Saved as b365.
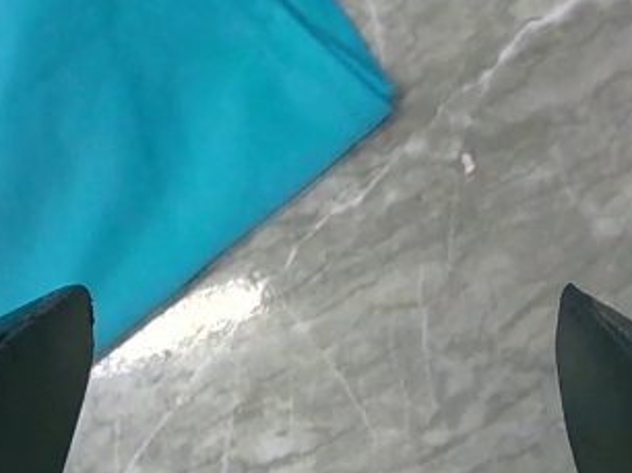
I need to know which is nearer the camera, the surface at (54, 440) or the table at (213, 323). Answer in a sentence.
The surface at (54, 440) is the nearer one.

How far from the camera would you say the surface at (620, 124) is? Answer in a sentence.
It's roughly 0.279 metres from the lens.

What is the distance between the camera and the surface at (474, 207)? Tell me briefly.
Looks like 0.285 metres.

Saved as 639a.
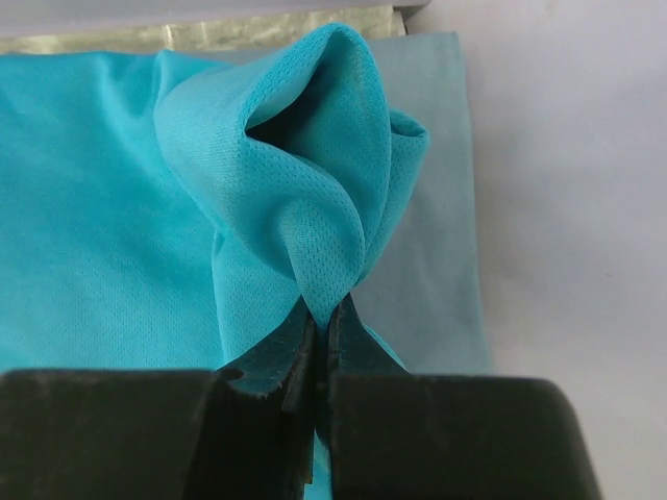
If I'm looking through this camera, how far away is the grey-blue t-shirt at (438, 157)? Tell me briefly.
Roughly 0.257 metres.

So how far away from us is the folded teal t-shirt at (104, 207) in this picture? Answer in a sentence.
It's about 0.186 metres away.

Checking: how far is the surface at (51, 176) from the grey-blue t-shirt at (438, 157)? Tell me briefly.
approx 0.207 metres

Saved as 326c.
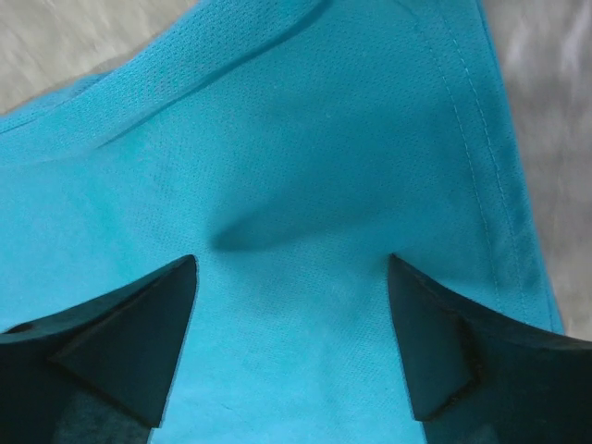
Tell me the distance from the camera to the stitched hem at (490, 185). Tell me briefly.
About 0.129 metres from the camera.

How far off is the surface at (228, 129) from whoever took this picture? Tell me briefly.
0.135 metres.

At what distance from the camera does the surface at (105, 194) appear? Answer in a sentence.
The camera is 0.155 metres from the surface at (105, 194).

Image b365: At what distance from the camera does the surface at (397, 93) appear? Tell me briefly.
About 0.295 metres.

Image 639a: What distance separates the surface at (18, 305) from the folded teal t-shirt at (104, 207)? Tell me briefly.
roughly 0.055 metres

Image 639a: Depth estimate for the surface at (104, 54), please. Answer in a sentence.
It's roughly 0.188 metres from the lens.

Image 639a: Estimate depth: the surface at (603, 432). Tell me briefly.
About 0.263 metres from the camera.

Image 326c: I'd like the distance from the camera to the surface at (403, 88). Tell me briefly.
Approximately 0.120 metres.

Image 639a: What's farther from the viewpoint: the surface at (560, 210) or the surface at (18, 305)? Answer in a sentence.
It's the surface at (560, 210).

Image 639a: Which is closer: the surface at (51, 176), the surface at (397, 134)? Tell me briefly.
The surface at (397, 134), by the look of it.

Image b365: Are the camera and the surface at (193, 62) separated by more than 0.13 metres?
yes

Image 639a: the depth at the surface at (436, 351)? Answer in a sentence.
It's about 0.264 metres away.

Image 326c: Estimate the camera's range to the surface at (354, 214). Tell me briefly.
About 0.141 metres from the camera.

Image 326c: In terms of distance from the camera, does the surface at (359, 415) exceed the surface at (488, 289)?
yes

